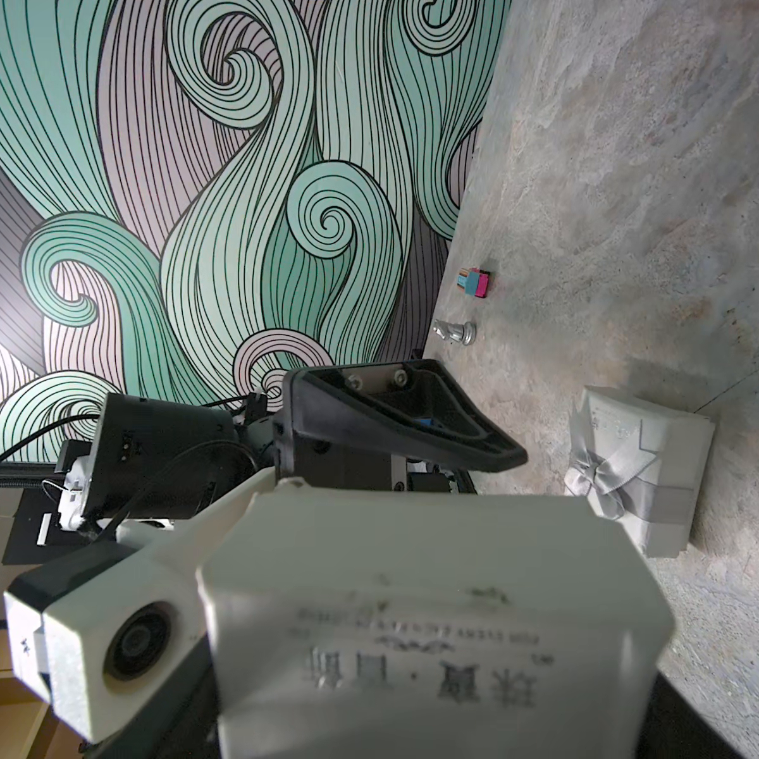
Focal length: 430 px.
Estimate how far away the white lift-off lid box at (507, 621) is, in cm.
6.3
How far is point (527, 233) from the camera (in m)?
0.44
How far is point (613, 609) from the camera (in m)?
0.06
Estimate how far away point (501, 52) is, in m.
0.55
